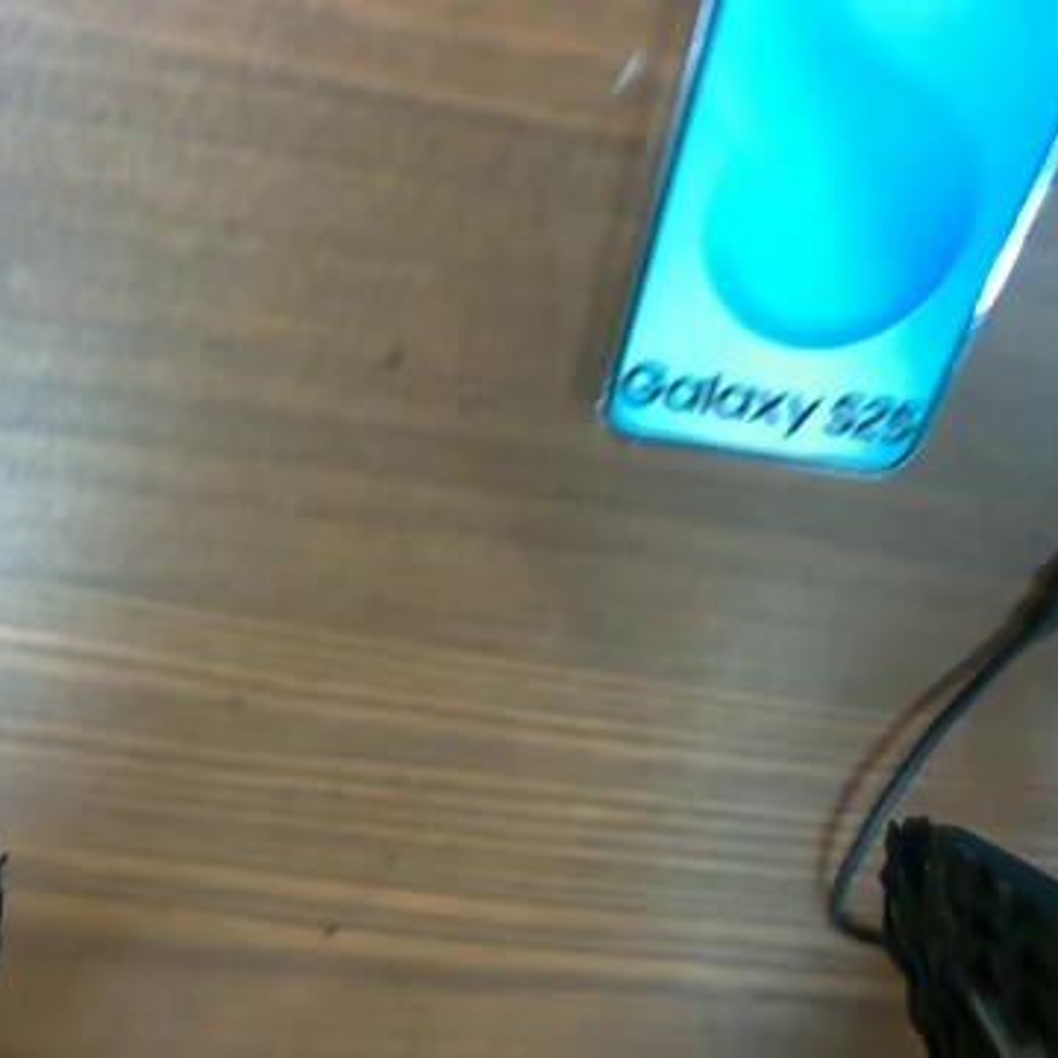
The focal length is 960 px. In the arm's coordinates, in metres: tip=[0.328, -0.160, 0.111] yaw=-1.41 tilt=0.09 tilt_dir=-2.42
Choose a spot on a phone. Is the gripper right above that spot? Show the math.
Phone: at (880, 116)
Where the gripper would land: (429, 393)
Error right in the image ≈ 0.080 m
Error up in the image ≈ 0.056 m
Image right, in the arm's axes = (cos(yaw), sin(yaw)) = (cos(-1.41), sin(-1.41)) = (0.160, -0.987)
Image up, in the arm's axes = (-sin(yaw), cos(yaw)) = (0.987, 0.160)
Move = error right × image right + error up × image up = 0.080 × (0.160, -0.987) + 0.056 × (0.987, 0.160) = (0.068, -0.070) m
New position = tip + move = (0.328, -0.160) + (0.068, -0.070) = (0.396, -0.230) m
Distance to move = √(0.068² + (-0.070)²) = 0.098 m
Lined up (within 0.02 m)? 0.098 ≥ 0.02, so no
